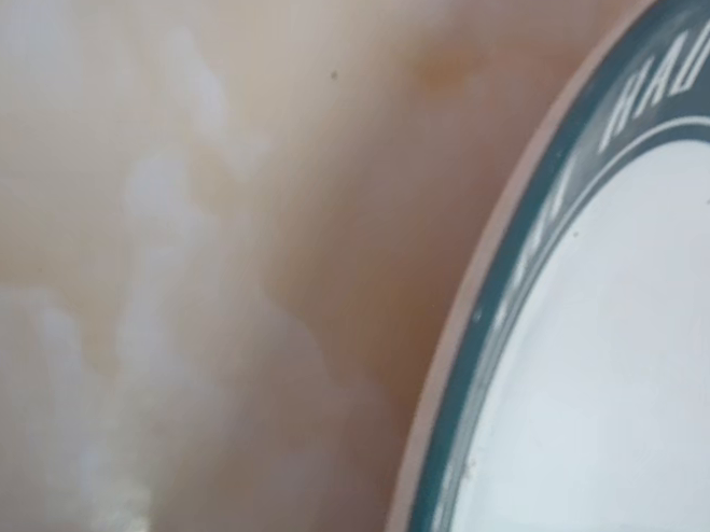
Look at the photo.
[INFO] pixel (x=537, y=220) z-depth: 8.2 centimetres
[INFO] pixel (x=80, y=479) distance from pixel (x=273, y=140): 4.0 centimetres
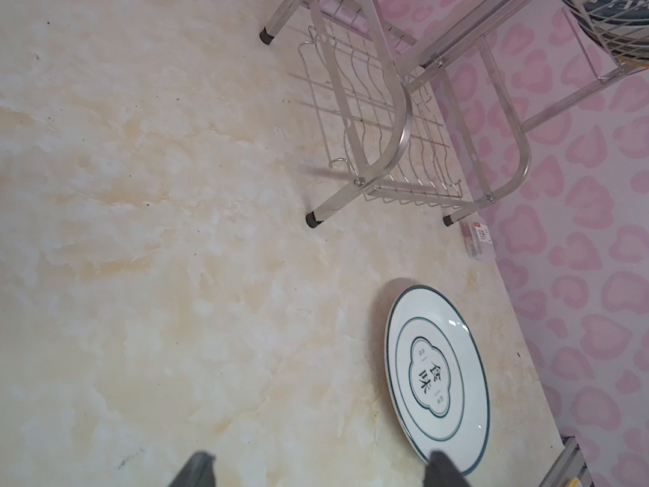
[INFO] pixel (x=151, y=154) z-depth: 33.7 centimetres
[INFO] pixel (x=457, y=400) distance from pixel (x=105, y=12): 54.1 centimetres
